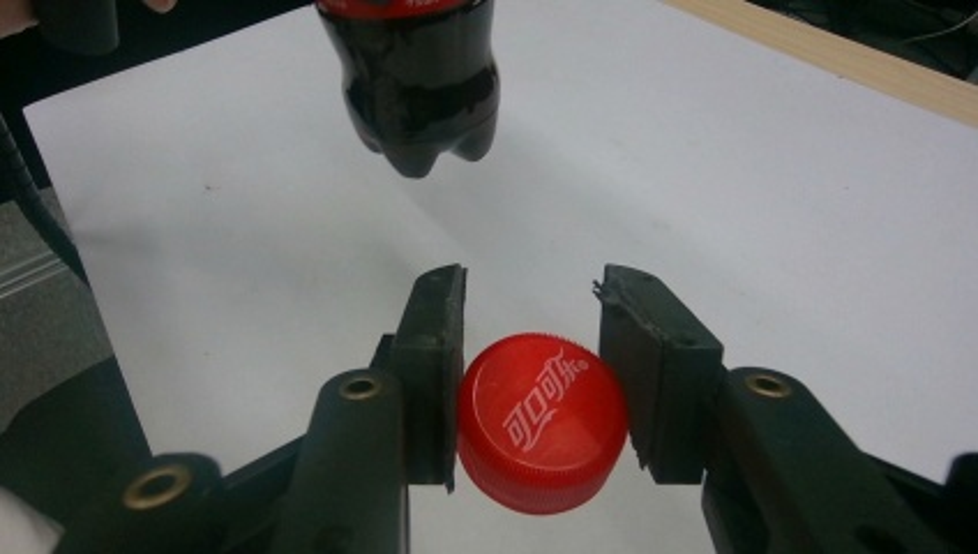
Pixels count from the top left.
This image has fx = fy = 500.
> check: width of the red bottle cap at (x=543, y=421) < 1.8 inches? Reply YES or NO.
YES.
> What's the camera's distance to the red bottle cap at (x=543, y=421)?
3.1 inches.
